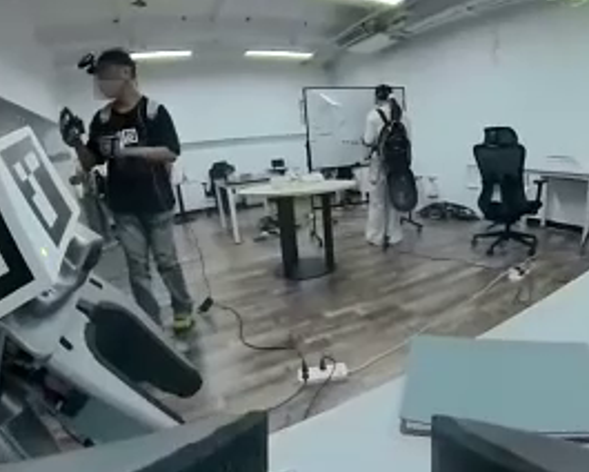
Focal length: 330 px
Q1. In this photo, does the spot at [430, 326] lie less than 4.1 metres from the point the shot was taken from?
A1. yes

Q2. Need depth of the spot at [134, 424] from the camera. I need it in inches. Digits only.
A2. 6.2

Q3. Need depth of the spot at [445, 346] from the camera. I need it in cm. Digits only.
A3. 34.6

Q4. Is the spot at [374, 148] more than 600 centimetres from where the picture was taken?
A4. no

